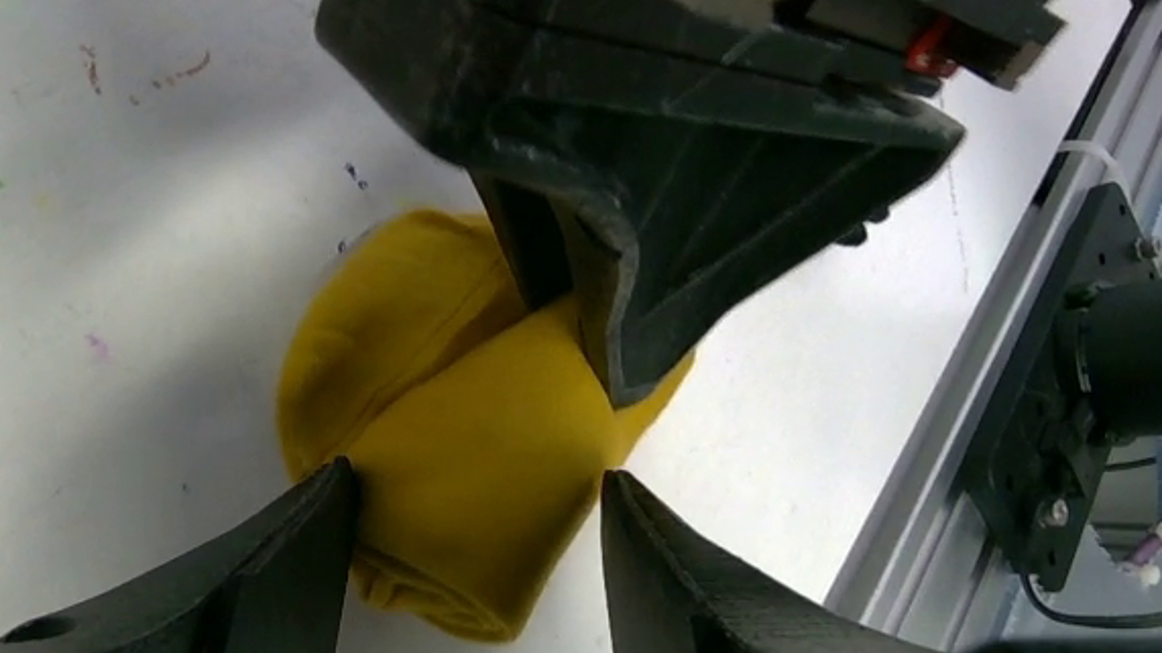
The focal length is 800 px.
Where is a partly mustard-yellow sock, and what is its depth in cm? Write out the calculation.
Pixel: (462, 403)
Endpoints: (300, 330), (587, 514)
Apparent size = sqrt((587 - 300)^2 + (514 - 330)^2) = 341 px
Real size: about 6.6 cm
Depth = focal length * real size / apparent size = 800 * 6.6 / 341 = 15.5 cm
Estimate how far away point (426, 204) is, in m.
0.179
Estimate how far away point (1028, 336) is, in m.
0.317
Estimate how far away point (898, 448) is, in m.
0.271
